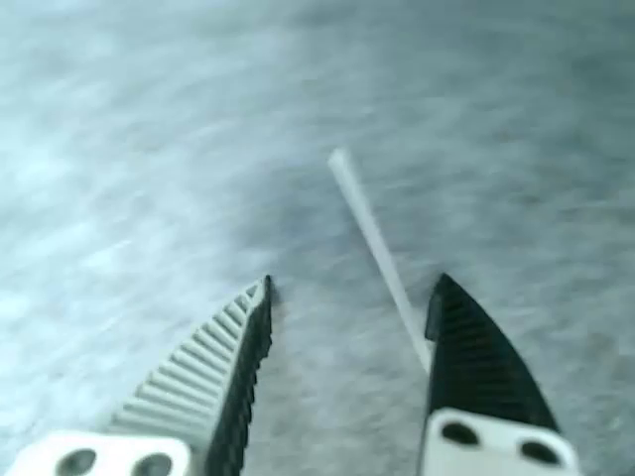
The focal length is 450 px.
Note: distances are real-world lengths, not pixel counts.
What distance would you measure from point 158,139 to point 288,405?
91 mm

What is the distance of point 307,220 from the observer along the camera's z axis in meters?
0.107

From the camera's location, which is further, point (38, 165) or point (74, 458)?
point (38, 165)

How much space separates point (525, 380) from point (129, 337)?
0.099 metres

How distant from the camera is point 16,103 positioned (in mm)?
88

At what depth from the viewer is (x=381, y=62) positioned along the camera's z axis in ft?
0.291

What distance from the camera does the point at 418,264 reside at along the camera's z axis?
11.7 centimetres

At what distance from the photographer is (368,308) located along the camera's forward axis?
0.405ft

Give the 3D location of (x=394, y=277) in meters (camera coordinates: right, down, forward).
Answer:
(0.021, 0.009, 0.118)

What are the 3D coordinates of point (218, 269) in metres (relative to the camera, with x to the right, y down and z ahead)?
(-0.025, 0.007, 0.113)

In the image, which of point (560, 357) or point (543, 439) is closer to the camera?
point (543, 439)

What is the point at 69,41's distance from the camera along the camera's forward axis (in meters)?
0.083

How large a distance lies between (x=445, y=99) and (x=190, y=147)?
0.055 metres

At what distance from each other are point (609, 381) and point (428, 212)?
96mm

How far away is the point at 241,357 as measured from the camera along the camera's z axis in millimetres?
98

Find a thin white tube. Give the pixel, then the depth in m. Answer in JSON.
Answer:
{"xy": [372, 228], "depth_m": 0.110}

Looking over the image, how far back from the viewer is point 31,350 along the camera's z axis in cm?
12.4
